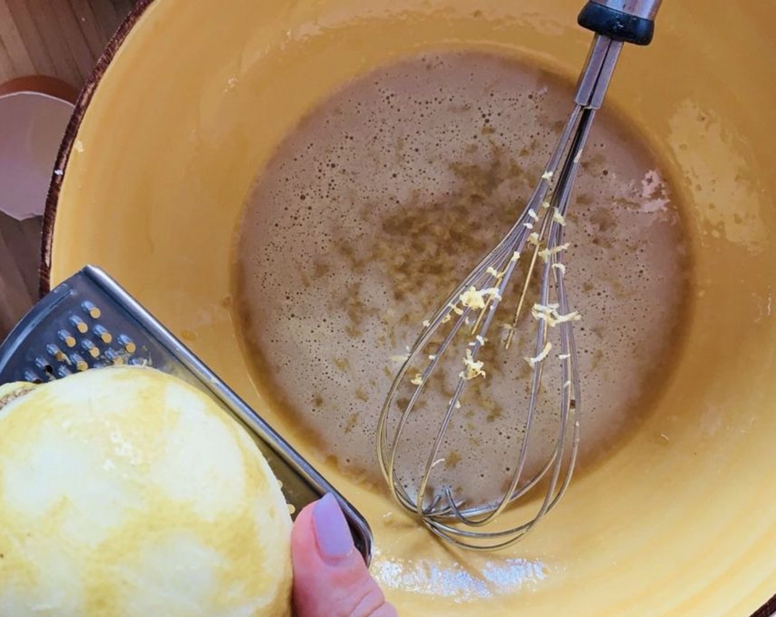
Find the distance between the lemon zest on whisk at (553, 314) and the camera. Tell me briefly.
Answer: The depth is 0.382 metres.
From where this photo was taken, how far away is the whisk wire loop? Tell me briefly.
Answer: Estimated at 0.392 metres.
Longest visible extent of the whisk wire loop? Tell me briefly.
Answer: Probably 0.164 metres.
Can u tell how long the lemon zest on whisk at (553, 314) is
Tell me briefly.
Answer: My estimate is 0.015 metres.
